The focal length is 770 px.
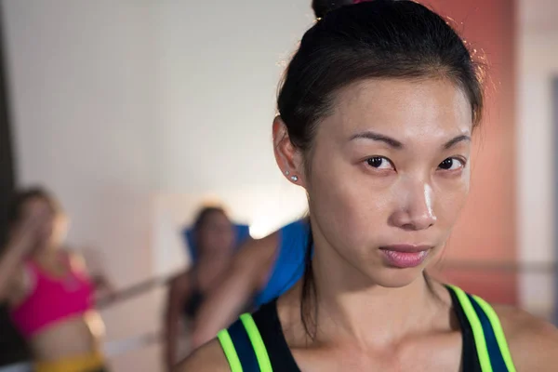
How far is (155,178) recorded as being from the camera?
14.1 feet

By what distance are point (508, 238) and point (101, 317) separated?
2096mm

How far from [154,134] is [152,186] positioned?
0.95ft

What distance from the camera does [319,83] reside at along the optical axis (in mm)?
732

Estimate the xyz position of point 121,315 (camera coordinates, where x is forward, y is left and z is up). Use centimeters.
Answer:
(410, 84, -69)

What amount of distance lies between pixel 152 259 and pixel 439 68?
145 inches

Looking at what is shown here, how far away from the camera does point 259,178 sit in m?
4.04

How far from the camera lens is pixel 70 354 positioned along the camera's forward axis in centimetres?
278

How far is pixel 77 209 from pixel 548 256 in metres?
2.37

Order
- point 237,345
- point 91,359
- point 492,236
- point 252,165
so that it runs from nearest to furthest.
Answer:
point 237,345 → point 91,359 → point 492,236 → point 252,165

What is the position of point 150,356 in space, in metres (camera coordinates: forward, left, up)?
(4.16, 0.70, -0.92)

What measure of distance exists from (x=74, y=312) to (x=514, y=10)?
2151mm

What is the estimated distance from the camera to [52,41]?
13.1 feet

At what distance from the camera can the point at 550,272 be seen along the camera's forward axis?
3.74m

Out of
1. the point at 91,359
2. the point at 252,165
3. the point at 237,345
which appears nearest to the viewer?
the point at 237,345

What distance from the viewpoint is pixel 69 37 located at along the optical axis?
403 cm

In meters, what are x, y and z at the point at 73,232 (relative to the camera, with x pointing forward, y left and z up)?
(4.03, 1.08, -0.25)

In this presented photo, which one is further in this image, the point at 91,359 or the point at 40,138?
the point at 40,138

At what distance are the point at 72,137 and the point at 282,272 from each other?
9.51 ft

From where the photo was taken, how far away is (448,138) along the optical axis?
2.25 feet

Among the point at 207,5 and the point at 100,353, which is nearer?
the point at 100,353

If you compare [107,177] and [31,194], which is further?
[107,177]

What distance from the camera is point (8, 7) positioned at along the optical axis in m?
3.90
